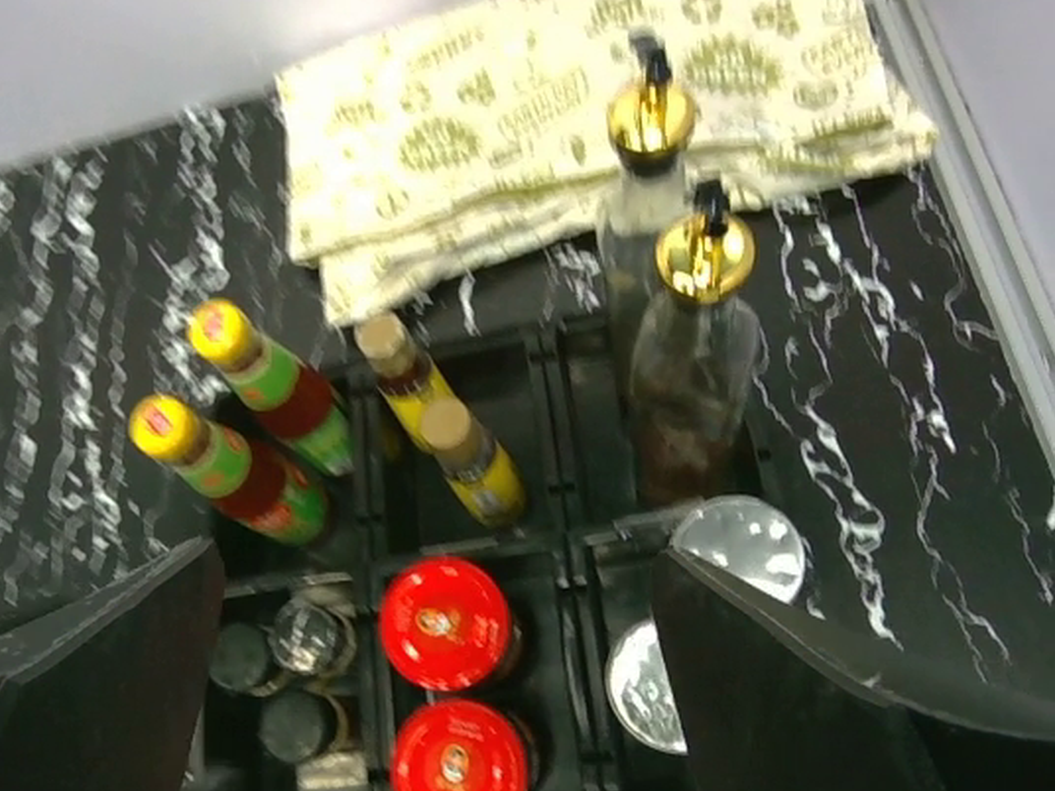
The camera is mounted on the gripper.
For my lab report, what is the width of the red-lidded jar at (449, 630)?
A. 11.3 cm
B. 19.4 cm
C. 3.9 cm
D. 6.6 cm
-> D
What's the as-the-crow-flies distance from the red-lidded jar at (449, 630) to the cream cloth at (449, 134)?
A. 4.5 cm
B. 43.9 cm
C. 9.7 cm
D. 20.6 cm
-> B
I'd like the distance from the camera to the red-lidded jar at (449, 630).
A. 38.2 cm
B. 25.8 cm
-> A
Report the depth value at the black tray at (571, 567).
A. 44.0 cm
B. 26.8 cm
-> A
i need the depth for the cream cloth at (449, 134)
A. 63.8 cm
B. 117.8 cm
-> A
